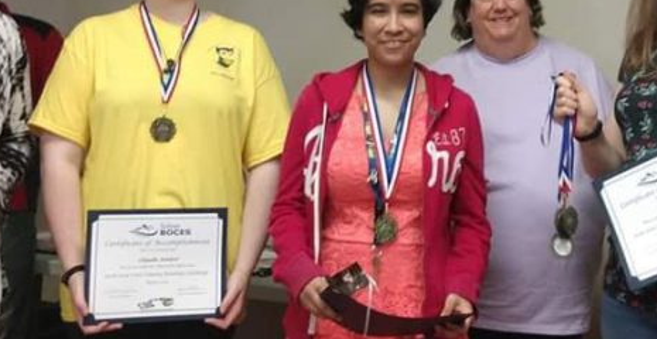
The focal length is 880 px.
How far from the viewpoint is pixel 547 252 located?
6.46 feet

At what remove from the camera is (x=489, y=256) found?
1989 mm

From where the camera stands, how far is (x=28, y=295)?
301cm

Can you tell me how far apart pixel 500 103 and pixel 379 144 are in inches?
17.8

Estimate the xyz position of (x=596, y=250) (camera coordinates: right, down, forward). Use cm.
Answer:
(63, 19, 202)

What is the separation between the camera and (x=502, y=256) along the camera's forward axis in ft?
6.53

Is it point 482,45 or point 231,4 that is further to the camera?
point 231,4

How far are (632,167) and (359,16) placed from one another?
25.8 inches

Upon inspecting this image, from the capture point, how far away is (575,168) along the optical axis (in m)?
1.98

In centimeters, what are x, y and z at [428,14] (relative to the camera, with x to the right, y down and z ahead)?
(21, -33, 185)

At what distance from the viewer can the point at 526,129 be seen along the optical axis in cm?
202

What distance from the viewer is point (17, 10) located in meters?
4.14

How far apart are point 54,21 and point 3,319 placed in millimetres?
1610

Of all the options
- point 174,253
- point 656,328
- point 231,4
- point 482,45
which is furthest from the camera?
point 231,4

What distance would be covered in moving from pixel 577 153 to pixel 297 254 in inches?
27.9

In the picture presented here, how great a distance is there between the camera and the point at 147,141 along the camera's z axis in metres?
1.83

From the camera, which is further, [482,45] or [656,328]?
[482,45]

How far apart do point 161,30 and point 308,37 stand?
1550 mm

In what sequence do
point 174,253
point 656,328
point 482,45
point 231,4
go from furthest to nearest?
point 231,4 → point 482,45 → point 174,253 → point 656,328

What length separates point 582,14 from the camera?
2.90 metres

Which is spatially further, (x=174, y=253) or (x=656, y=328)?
(x=174, y=253)

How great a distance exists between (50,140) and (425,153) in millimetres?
771

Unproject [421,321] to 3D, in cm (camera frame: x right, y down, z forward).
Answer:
(17, 28, 161)
